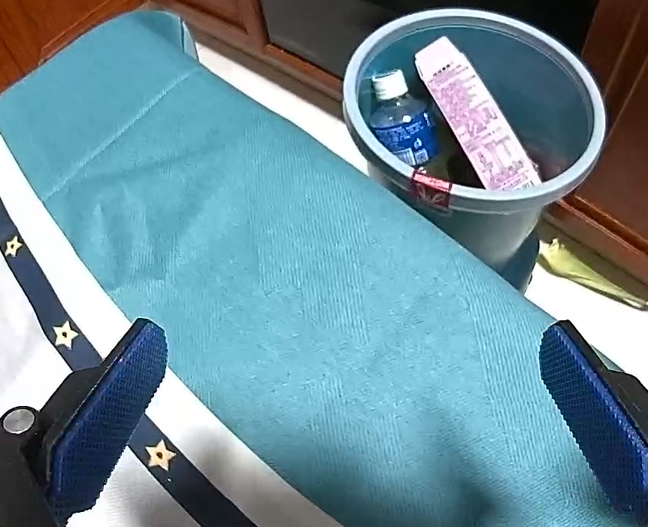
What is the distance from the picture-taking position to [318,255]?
0.248 meters

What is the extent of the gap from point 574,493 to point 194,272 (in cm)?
22.9

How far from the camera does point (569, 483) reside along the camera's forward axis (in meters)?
0.181

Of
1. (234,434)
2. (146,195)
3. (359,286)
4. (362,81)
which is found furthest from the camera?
(362,81)

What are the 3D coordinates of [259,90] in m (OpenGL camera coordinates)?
(-0.150, 0.389, -0.993)

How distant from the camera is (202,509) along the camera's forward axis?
0.196m

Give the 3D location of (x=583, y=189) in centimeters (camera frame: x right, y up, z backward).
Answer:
(37.9, 9.8, -59.3)

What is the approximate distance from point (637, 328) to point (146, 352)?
811 mm

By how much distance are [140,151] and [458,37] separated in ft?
1.097

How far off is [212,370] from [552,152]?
41.1 centimetres

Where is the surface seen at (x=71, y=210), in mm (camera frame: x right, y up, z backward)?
(-172, 31, -280)

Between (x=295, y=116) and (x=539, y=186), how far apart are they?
0.721 metres

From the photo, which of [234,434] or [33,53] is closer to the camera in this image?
[234,434]

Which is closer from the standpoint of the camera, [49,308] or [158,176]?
[49,308]

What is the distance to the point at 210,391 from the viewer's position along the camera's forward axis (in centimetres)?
22.2

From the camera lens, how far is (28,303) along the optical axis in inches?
9.90

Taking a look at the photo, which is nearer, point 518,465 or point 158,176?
point 518,465

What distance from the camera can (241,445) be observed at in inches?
8.21

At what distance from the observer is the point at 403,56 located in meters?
0.429

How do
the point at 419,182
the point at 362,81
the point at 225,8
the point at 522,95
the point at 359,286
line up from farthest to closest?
the point at 225,8
the point at 522,95
the point at 362,81
the point at 419,182
the point at 359,286

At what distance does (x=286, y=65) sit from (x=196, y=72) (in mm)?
625

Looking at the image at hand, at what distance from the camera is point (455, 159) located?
1.398ft

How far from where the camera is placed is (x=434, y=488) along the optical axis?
19.0 centimetres
